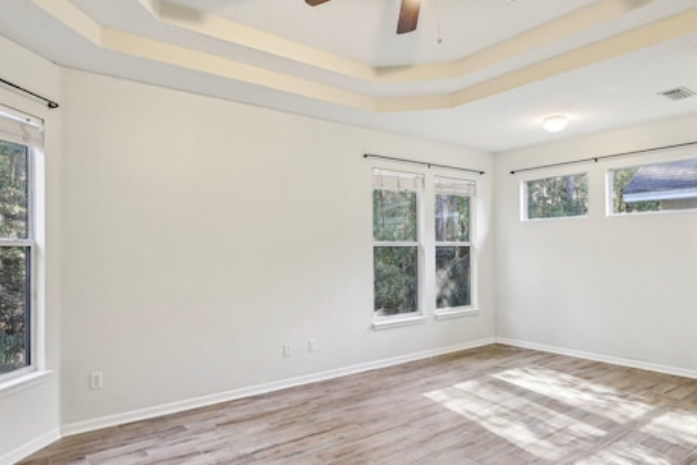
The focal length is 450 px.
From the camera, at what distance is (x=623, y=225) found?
17.0 ft

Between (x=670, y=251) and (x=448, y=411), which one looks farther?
(x=670, y=251)

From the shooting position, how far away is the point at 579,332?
5.49 m

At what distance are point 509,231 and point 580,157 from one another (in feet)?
4.11

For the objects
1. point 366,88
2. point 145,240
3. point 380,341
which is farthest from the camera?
point 380,341

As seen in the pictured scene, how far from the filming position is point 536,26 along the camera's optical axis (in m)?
3.28

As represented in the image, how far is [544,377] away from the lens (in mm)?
4596

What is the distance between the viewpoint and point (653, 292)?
4921 mm

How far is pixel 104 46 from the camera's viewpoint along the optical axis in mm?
2888

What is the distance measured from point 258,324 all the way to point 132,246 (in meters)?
1.29

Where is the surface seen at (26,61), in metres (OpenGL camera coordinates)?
(-2.07, 1.10, -2.81)

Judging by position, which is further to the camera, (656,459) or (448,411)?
(448,411)

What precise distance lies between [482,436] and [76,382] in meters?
2.88

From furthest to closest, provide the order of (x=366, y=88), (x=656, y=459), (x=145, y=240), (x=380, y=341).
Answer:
(x=380, y=341), (x=366, y=88), (x=145, y=240), (x=656, y=459)

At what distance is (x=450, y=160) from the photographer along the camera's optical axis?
5817mm

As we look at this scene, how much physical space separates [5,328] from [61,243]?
65cm

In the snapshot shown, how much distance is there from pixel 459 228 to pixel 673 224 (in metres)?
2.21

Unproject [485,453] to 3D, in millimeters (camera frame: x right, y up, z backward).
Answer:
(858, -1402, -2896)

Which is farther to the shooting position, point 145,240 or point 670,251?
point 670,251

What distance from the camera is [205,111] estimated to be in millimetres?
3783

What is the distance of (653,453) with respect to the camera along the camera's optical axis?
9.60 ft

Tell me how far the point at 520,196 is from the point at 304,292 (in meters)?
3.36

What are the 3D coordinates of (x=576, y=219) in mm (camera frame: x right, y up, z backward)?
(2683, 148, -5550)
